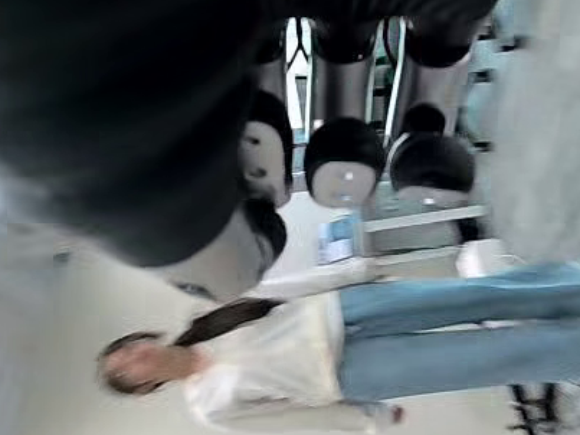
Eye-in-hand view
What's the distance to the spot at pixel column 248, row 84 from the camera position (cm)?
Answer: about 7.1cm
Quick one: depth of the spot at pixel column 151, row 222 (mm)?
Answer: about 81mm
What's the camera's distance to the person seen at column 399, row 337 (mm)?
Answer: about 1337mm
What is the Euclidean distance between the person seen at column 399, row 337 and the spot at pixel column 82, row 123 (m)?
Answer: about 1.381m
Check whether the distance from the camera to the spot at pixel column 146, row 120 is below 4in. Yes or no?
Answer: yes
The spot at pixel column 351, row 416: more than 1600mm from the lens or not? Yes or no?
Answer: no
